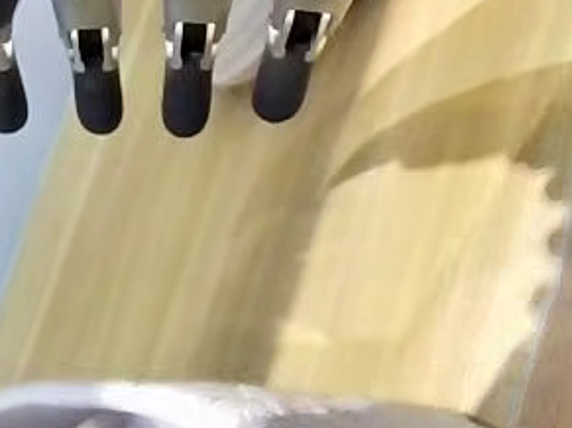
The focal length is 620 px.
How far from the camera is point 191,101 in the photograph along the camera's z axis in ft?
0.503

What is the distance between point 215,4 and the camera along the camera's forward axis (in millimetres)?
132

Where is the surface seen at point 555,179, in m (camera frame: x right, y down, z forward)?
(0.047, -0.006, 0.126)

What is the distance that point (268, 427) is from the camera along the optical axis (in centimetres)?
7.5

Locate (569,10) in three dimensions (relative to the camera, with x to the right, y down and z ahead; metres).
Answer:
(0.057, -0.042, 0.146)

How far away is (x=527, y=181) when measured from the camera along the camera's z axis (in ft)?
0.434

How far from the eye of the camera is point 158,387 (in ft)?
0.287

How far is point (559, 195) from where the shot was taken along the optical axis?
12.2 cm

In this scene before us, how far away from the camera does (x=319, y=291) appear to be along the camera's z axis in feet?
0.635

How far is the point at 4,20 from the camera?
58mm

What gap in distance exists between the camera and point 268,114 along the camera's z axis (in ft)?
0.501
